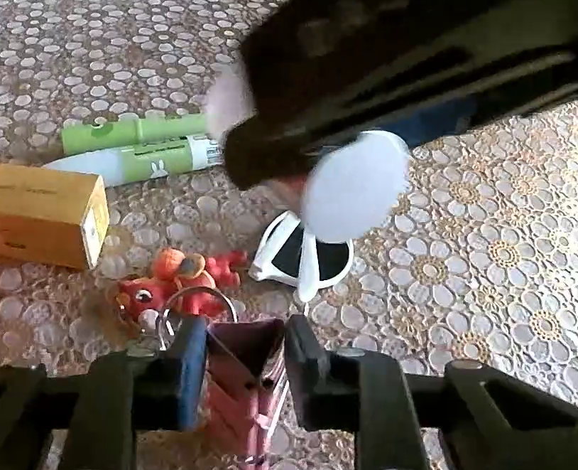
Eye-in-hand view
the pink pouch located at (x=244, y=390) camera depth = 0.147 m
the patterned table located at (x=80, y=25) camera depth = 0.356 m
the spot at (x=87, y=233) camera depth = 0.208 m
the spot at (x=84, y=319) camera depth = 0.208 m
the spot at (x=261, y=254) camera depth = 0.227 m
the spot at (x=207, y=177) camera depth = 0.271 m
